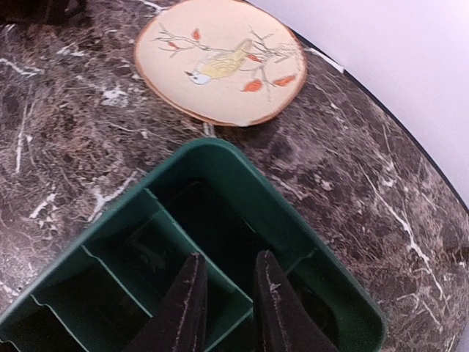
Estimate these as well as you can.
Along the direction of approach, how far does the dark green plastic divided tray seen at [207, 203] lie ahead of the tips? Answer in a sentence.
I'd say 14 centimetres.
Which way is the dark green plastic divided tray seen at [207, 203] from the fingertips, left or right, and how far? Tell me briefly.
About 2 centimetres to the left, I think.
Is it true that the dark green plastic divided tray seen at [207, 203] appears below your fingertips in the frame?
No.
